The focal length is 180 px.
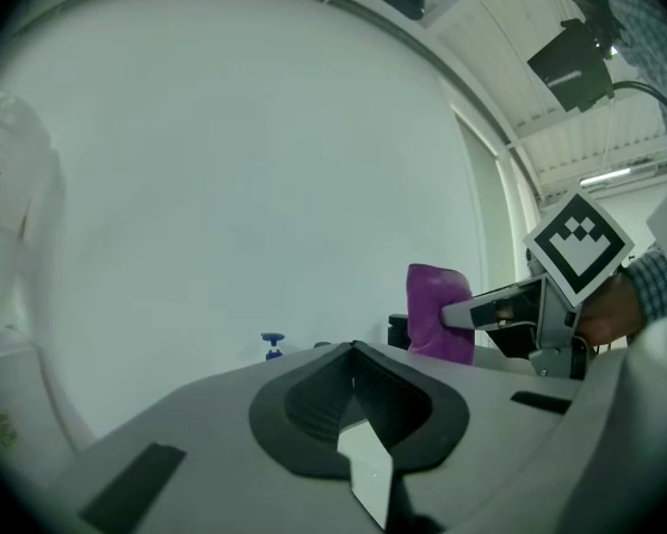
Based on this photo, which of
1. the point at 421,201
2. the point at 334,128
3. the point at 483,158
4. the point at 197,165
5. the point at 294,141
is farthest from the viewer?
the point at 483,158

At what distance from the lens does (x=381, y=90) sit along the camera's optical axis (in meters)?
0.50

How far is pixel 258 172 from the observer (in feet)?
1.09

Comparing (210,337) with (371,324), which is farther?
(371,324)

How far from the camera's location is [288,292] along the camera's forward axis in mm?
355

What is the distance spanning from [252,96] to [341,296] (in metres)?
0.55

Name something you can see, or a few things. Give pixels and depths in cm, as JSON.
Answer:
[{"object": "soap dispenser", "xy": [273, 341], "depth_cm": 29.2}, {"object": "cloth", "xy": [434, 311], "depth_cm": 18.5}]

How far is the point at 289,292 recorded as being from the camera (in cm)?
35.6

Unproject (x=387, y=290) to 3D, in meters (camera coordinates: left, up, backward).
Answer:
(-0.138, -0.063, -0.452)

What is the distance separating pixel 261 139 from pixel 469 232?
0.86m

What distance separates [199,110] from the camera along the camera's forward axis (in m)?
0.27

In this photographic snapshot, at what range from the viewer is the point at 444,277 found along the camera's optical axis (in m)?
0.19

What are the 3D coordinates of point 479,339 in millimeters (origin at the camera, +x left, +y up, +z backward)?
(-671, -356, -674)

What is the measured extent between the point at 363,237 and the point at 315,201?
14.2 centimetres

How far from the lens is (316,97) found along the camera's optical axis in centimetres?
39.2

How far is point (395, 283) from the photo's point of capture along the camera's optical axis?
1.527 ft

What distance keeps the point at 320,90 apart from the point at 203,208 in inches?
18.80

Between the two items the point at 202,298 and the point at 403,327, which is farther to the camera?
the point at 403,327
